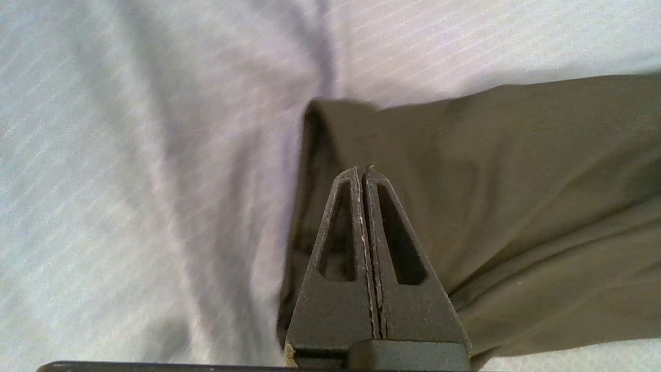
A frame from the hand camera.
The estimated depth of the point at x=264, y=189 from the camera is 6.7 inches.
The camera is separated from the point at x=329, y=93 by 6.6 inches.
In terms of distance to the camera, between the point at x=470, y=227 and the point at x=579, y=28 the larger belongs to the point at x=579, y=28.
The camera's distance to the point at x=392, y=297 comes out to 3.1 inches.
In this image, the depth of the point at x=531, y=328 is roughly 7.2 inches.
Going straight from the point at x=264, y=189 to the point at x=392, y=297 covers 4.2 inches.
